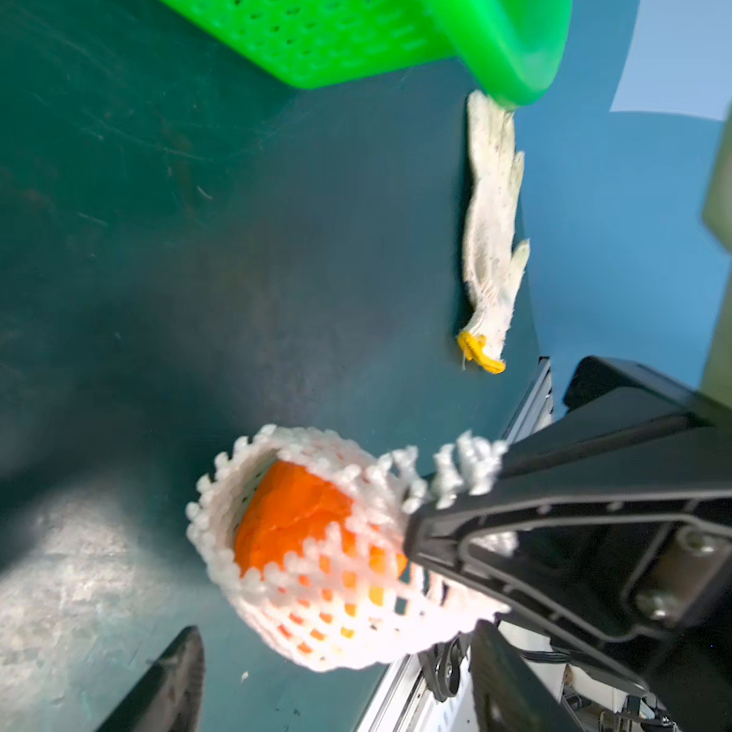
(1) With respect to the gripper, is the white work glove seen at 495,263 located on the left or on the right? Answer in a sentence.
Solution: That's right.
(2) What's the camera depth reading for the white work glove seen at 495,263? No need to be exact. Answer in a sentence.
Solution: That's 0.33 m.
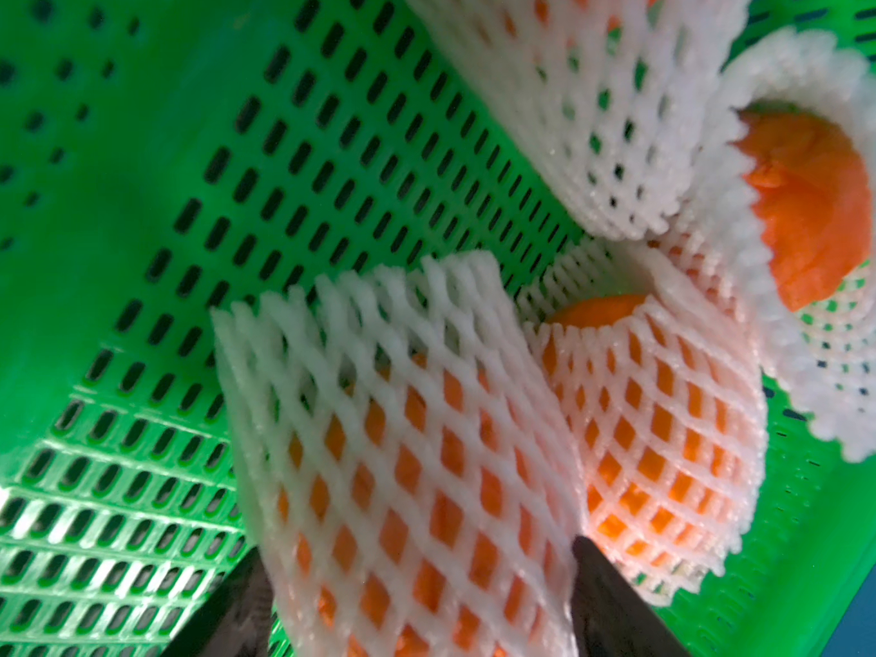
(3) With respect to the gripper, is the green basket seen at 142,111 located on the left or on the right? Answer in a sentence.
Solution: That's left.
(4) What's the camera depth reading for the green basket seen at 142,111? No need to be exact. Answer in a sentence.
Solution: That's 0.08 m.
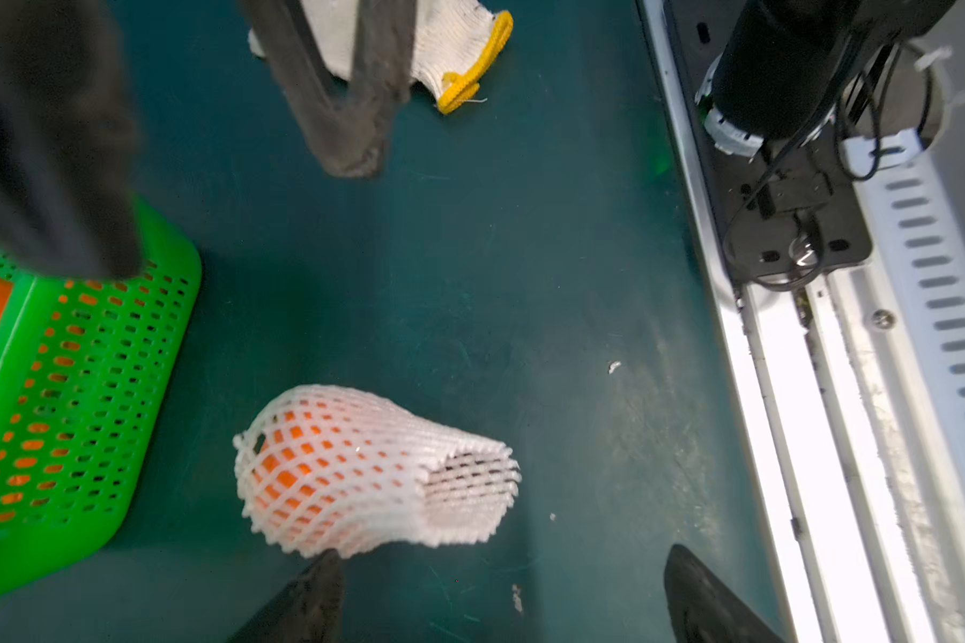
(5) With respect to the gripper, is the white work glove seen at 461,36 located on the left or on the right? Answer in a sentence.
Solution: That's left.
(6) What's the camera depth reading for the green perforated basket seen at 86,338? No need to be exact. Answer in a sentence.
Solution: That's 0.18 m.
